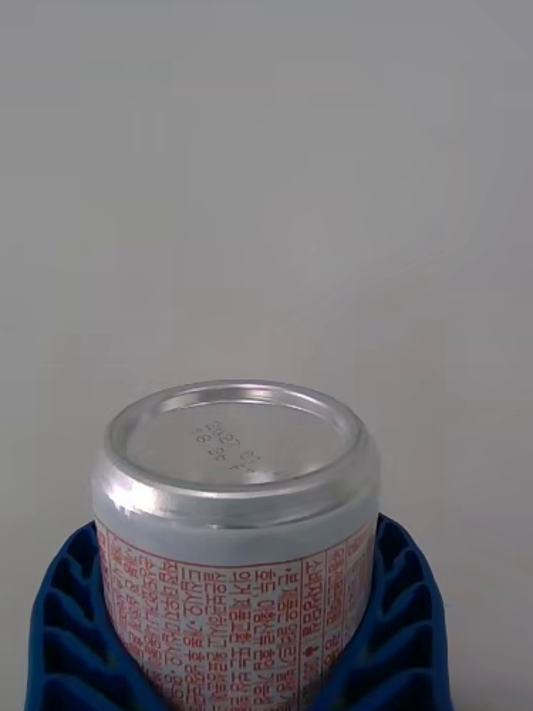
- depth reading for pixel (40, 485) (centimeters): 24.6
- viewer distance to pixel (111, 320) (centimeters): 22.6
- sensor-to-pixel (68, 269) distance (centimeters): 22.1
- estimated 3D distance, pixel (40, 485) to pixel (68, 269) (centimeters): 9.9
